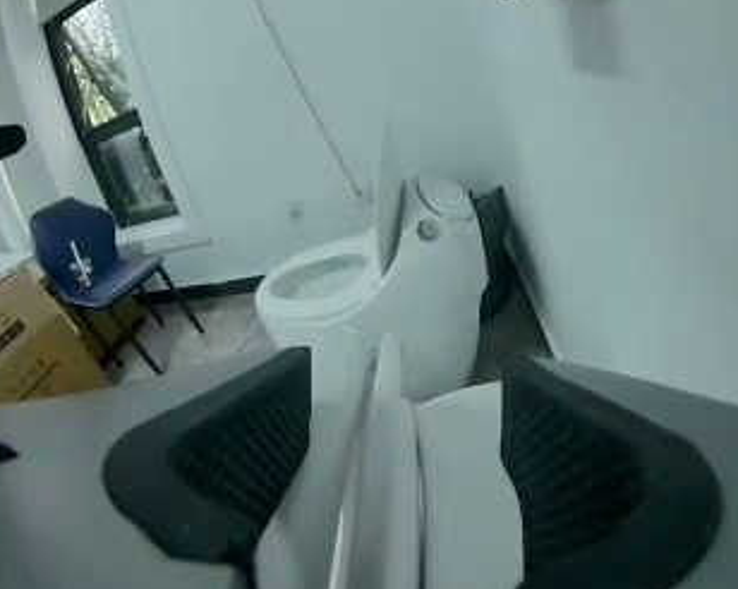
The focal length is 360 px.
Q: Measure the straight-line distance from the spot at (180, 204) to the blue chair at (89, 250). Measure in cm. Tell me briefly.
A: The spot at (180, 204) and the blue chair at (89, 250) sit about 49.0 centimeters from each other.
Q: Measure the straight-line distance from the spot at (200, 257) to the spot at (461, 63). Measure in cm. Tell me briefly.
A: The spot at (200, 257) and the spot at (461, 63) sit about 163.0 centimeters from each other.
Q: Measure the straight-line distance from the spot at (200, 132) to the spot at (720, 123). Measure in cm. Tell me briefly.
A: The spot at (200, 132) and the spot at (720, 123) sit about 178.6 centimeters from each other.
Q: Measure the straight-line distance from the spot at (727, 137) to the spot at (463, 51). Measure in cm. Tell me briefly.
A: The spot at (727, 137) and the spot at (463, 51) sit about 125.4 centimeters from each other.
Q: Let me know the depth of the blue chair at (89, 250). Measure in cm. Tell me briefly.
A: The blue chair at (89, 250) appears at a camera distance of 150.1 centimeters.
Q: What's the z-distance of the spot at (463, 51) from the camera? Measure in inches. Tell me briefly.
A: The distance from the camera to the spot at (463, 51) is 44.2 inches.
